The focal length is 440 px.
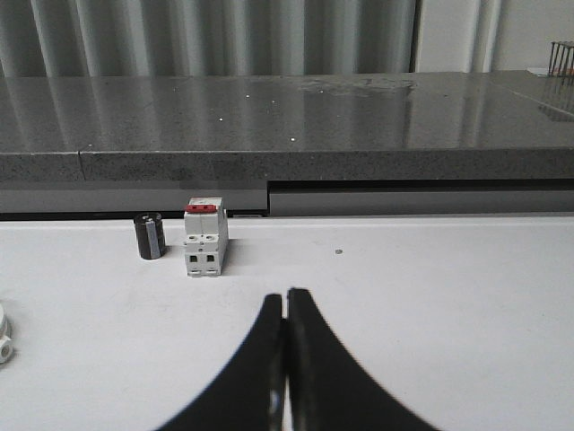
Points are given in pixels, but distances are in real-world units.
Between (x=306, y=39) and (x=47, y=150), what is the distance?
68.7cm

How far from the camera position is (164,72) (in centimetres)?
111.1

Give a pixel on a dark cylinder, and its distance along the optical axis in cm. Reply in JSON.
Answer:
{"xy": [150, 235], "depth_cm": 47.6}

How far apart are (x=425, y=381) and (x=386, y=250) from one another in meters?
0.187

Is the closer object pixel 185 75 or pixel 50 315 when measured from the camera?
pixel 50 315

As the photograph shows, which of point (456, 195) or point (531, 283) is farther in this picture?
point (456, 195)

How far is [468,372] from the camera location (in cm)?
33.9

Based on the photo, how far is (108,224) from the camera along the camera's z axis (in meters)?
0.565

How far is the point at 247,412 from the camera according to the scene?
6.5 centimetres

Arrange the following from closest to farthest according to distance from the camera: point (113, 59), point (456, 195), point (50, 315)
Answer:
point (50, 315), point (456, 195), point (113, 59)

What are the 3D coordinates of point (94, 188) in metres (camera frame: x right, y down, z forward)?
(-0.245, -0.022, 0.574)

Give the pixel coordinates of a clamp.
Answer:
[4,335]

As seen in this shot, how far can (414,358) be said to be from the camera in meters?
0.353

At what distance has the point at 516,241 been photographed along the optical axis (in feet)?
1.688

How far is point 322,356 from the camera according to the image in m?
0.081

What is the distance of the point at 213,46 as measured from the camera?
3.563 ft

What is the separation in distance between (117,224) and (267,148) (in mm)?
216

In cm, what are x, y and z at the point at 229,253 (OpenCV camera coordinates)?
(-6.2, 5.4, 49.6)

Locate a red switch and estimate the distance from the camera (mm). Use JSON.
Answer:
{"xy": [204, 237], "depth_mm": 445}

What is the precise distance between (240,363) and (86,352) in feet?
1.107
